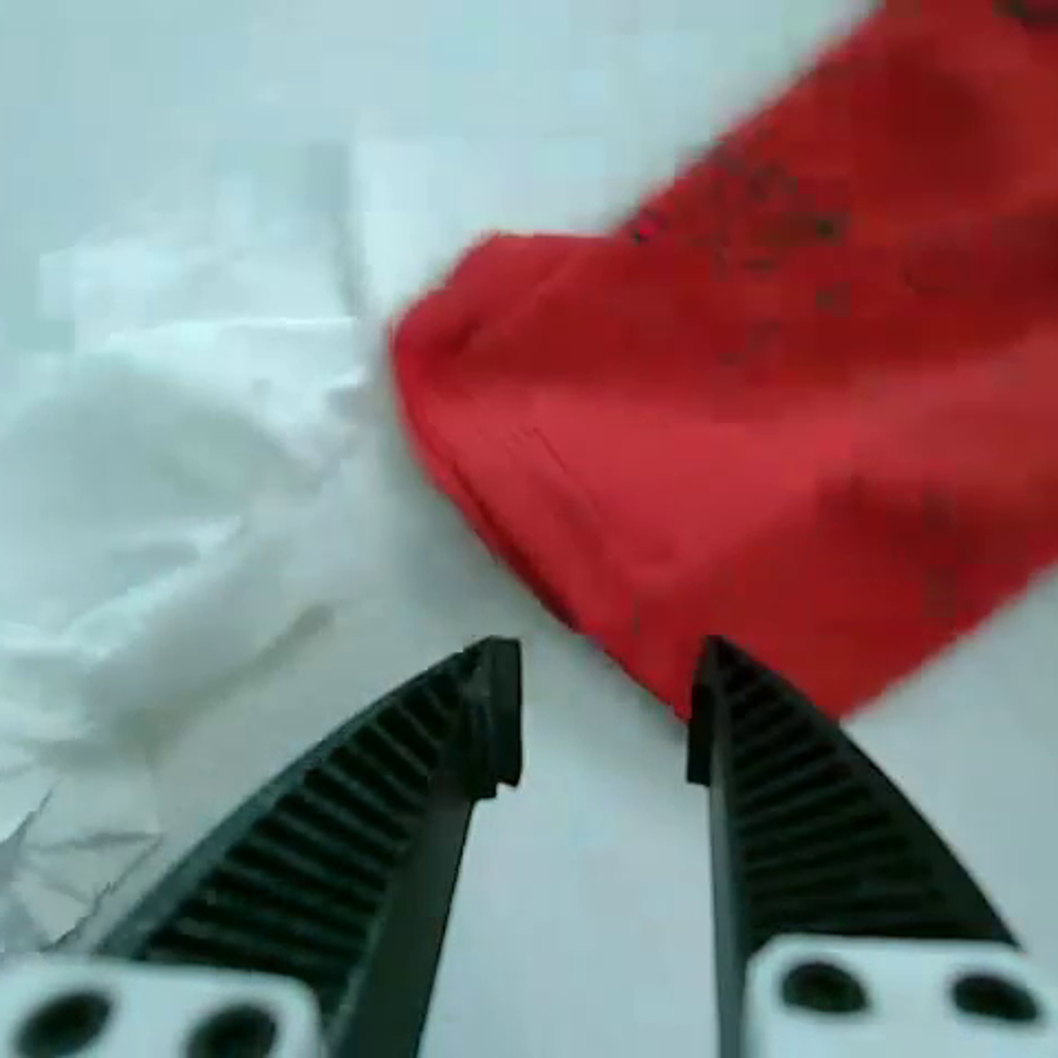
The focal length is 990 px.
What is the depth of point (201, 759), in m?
0.24
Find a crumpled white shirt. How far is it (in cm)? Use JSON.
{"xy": [153, 488], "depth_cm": 23.3}
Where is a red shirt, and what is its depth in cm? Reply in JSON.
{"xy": [856, 397], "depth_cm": 21.1}
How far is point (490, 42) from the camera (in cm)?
25.3
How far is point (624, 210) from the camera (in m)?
0.23
